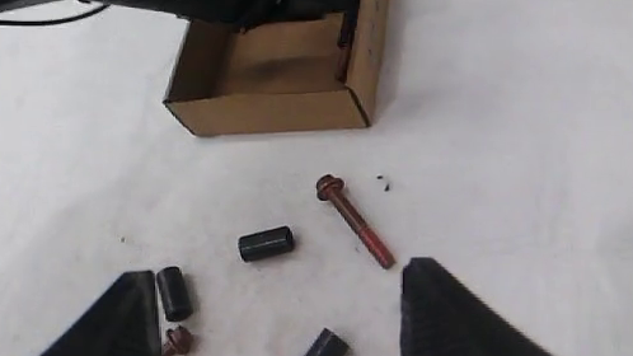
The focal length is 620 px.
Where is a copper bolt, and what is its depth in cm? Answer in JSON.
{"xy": [329, 186], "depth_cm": 39.4}
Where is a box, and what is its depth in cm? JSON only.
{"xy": [275, 78], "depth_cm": 47.3}
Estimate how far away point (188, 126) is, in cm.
45.2
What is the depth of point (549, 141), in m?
0.364
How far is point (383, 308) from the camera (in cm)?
35.3
